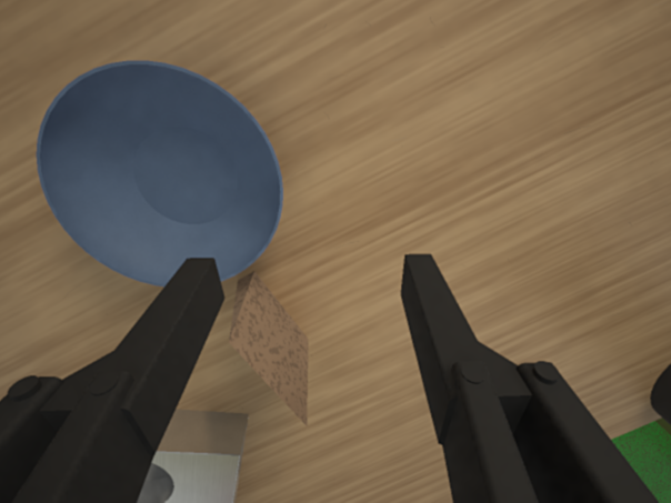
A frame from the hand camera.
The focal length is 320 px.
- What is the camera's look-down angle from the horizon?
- 65°
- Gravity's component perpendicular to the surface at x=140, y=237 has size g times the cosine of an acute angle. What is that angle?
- 37°
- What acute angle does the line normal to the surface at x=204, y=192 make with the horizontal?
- 90°
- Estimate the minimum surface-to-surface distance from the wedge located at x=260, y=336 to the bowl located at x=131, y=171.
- 0.013 m
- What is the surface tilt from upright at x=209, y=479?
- 90°
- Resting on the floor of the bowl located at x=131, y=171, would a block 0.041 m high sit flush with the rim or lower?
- Nope
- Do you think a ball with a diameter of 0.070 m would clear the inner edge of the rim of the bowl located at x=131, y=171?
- Yep
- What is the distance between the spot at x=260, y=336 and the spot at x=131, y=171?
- 0.110 m
